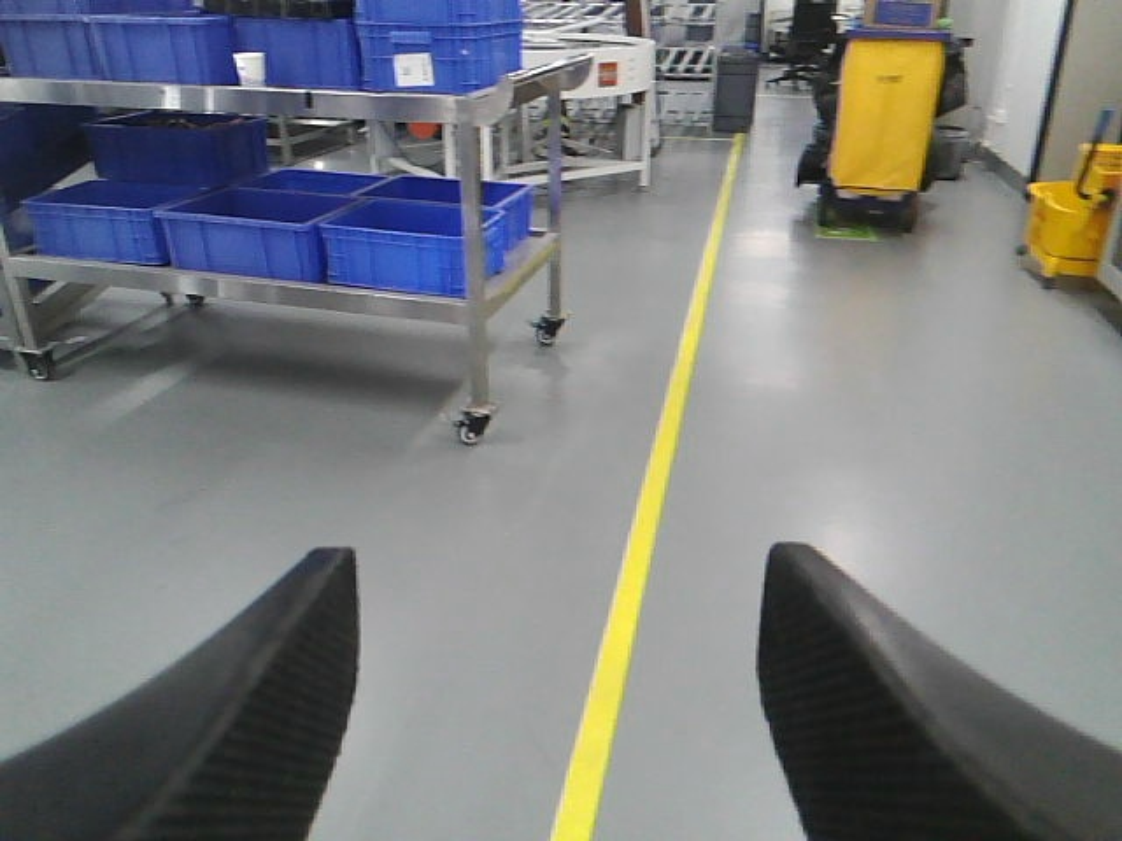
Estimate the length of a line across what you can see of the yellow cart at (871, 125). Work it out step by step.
Real size ≈ 43.5 cm
Endpoints: (836, 119), (931, 136)
Size in the image = √((931 - 836)² + (136 - 119)²) = 97 px
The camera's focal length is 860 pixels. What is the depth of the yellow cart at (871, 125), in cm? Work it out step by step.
Distance from the camera = focal length · real size / size in the image = 860 · 43.5 / 97 = 385.7 cm
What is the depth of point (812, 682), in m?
0.100
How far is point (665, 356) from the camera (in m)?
2.900
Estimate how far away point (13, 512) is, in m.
2.014
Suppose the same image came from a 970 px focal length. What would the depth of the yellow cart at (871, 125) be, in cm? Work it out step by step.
Distance from the camera = focal length · real size / size in the image = 970 · 43.5 / 97 = 435.0 cm
